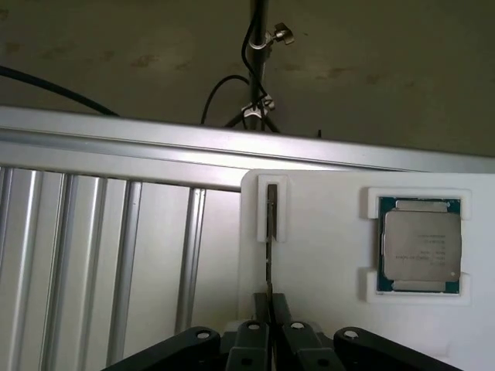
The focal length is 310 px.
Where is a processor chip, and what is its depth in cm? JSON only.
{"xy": [420, 229], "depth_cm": 16.3}
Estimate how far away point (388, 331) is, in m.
0.17
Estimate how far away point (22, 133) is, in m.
0.19
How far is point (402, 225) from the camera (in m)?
0.16
